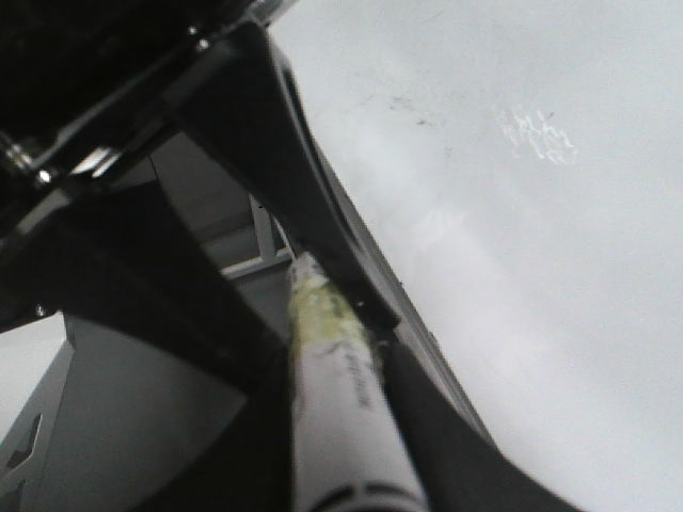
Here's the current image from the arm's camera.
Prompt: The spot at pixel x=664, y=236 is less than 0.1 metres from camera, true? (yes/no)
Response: No

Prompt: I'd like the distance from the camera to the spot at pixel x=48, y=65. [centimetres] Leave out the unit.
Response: 8.5

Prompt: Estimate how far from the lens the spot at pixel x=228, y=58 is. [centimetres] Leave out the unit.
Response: 8.3

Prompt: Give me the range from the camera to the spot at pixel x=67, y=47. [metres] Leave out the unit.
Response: 0.085

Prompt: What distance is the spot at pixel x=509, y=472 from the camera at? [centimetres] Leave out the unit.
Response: 6.8

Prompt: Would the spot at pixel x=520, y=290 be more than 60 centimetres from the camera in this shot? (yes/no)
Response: No

